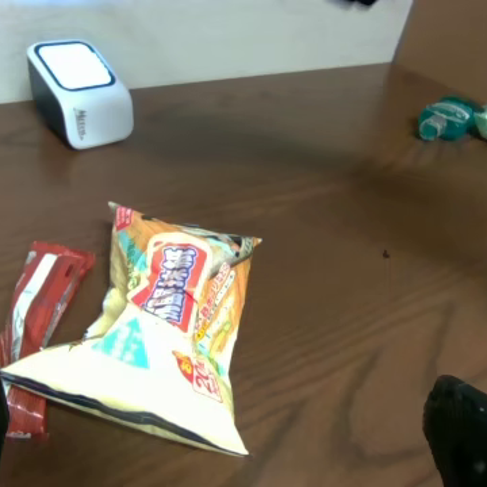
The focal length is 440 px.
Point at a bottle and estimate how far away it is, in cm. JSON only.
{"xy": [445, 122], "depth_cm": 69.3}
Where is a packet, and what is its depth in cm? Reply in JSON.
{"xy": [142, 374], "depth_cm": 23.1}
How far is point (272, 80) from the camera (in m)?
0.806
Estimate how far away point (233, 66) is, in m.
0.761
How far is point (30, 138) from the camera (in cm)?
52.0
